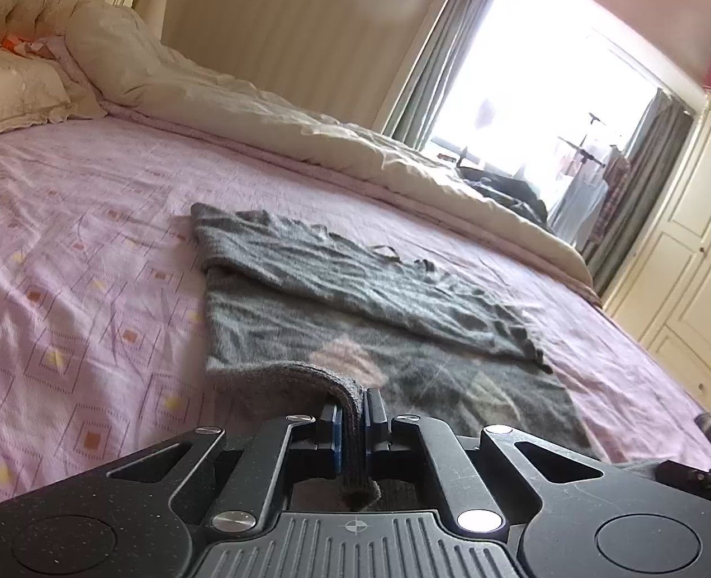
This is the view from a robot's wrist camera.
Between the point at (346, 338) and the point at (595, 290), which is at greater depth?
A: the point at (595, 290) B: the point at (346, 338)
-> A
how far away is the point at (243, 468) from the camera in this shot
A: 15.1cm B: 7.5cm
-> B
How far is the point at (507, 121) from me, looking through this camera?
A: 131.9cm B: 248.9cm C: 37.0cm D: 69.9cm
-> B
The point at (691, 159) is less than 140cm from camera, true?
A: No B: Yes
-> A
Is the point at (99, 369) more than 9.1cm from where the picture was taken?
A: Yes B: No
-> A
